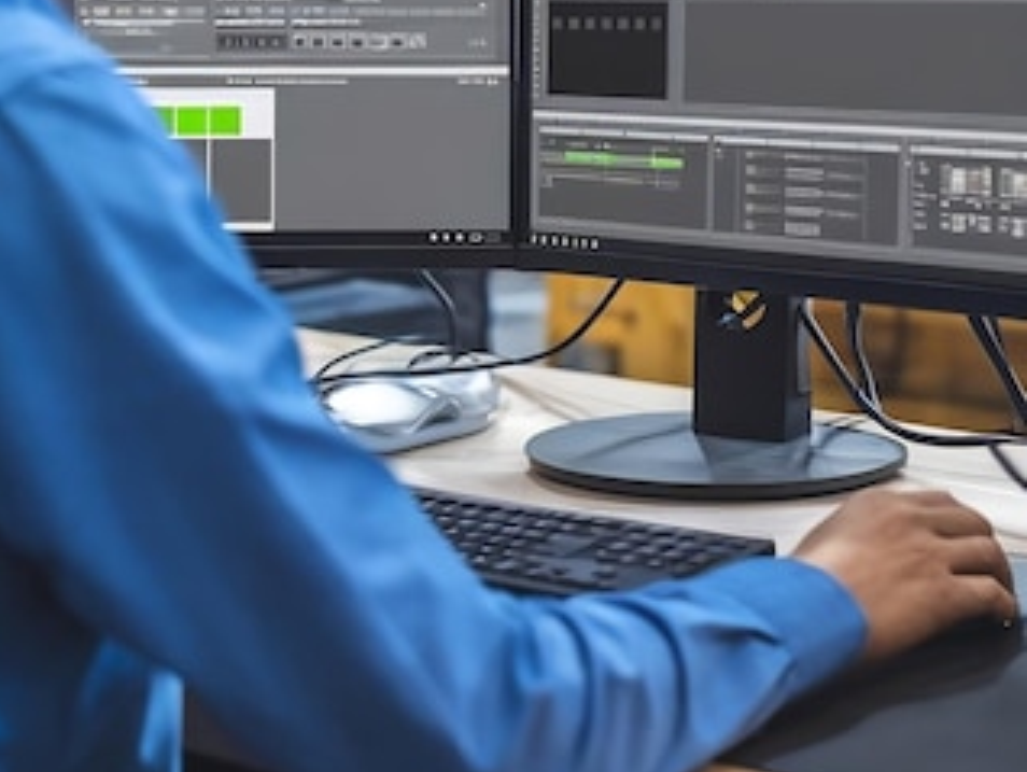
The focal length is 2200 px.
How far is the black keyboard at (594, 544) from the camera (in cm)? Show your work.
Edge pixels: (417, 501), (774, 554)
Physical span ≈ 19.8 cm
Apparent span = √((774 - 417)² + (554 - 501)²) = 361 px
Distance from the camera = focal length · physical span / apparent span = 2200 · 19.8 / 361 = 120.7 cm
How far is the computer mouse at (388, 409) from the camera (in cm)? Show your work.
Edge pixels: (326, 408), (449, 401)
Physical span ≈ 9.3 cm
Apparent span = √((449 - 326)² + (408 - 401)²) = 123 px
Distance from the camera = focal length · physical span / apparent span = 2200 · 9.3 / 123 = 166.3 cm
